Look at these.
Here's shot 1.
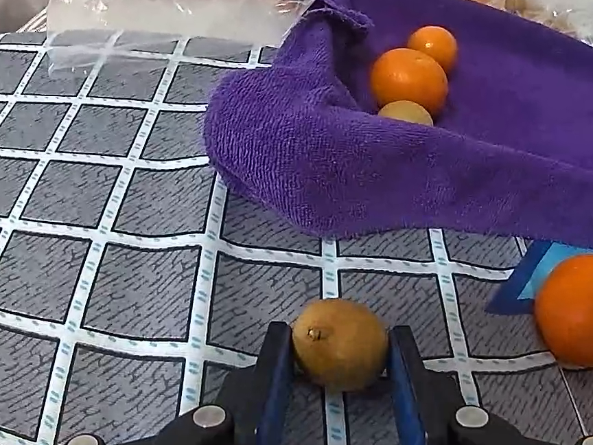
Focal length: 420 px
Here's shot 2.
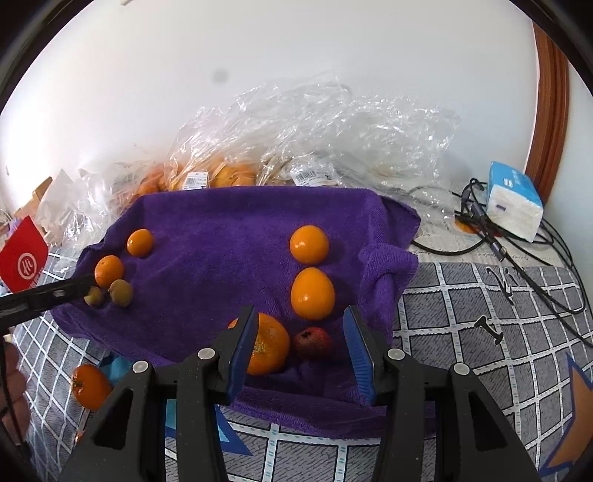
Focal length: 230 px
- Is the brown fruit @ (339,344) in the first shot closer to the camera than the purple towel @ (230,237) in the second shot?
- yes
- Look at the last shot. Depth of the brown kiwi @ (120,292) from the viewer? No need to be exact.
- approx. 6 inches
